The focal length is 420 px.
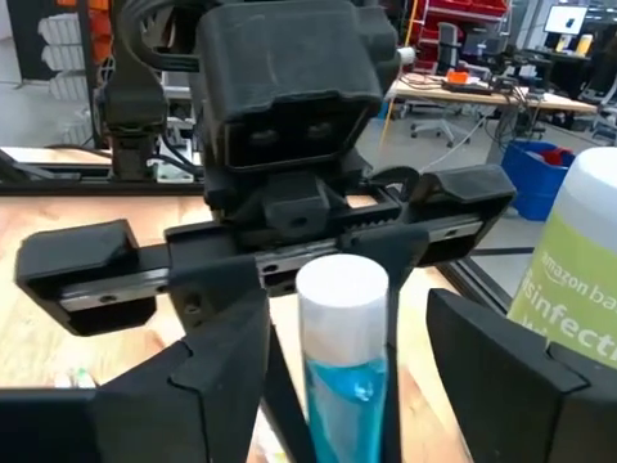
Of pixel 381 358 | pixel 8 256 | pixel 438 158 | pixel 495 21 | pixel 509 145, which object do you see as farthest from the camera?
pixel 495 21

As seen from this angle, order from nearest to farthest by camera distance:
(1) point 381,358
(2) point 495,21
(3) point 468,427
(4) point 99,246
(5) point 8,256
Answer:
(3) point 468,427 < (1) point 381,358 < (4) point 99,246 < (5) point 8,256 < (2) point 495,21

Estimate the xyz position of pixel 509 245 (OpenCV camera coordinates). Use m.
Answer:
(1.187, 0.080, 2.437)

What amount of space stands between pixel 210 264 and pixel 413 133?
4.200 metres

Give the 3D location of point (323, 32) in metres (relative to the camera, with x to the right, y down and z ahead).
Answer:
(0.004, -0.056, 0.118)

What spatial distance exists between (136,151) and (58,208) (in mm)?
123

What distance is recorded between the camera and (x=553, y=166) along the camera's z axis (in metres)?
2.598

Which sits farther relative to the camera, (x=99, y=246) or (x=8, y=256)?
(x=8, y=256)

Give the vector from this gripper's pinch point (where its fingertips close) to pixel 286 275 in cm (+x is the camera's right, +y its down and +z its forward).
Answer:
(-1.9, -0.2, 5.4)

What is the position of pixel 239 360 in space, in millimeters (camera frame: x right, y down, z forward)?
(-12, 23, 75)

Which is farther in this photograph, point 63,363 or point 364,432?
point 63,363

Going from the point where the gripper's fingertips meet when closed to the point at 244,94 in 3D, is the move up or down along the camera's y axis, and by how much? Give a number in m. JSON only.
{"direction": "up", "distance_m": 0.056}

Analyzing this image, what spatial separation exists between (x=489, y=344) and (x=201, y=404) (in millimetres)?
51

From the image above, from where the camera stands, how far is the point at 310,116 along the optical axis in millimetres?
121

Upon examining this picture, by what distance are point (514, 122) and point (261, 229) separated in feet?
9.956

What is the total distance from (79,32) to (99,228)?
101.90 inches

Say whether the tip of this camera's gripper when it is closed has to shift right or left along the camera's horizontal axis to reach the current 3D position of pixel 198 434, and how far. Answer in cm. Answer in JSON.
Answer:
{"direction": "left", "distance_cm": 2.6}

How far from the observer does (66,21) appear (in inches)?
85.54

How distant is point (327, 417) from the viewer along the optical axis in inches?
4.38

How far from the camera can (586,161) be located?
21.0 cm

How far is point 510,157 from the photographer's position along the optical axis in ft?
9.419

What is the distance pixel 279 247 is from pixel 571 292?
5.95 inches

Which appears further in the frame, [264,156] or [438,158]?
[438,158]

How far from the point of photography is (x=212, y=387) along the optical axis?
62 mm

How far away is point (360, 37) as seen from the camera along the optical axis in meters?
0.120

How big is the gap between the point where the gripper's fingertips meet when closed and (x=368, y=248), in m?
0.040

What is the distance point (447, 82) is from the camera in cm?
255.6
